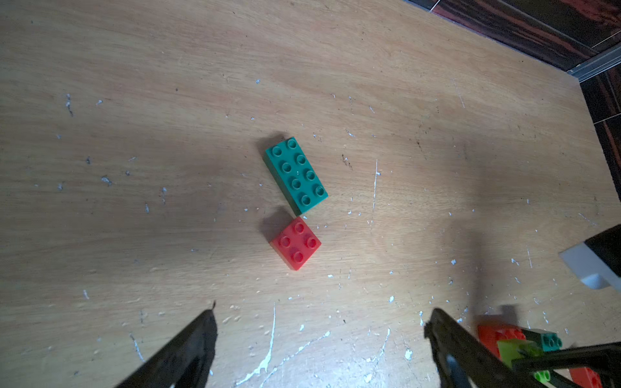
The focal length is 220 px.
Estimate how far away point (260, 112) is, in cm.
22.3
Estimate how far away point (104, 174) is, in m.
0.165
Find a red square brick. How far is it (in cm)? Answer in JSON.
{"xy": [296, 242], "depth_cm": 19.0}
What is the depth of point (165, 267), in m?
0.166
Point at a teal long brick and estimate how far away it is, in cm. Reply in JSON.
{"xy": [296, 175], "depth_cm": 20.4}
